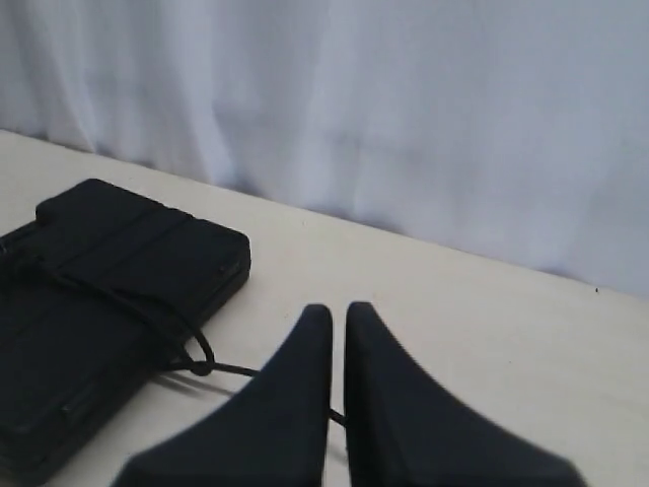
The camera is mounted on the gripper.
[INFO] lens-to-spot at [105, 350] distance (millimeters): 377
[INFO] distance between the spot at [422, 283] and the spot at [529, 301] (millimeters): 124
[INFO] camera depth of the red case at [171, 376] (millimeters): Red case not found
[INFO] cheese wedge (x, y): Not in this picture
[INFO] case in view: True
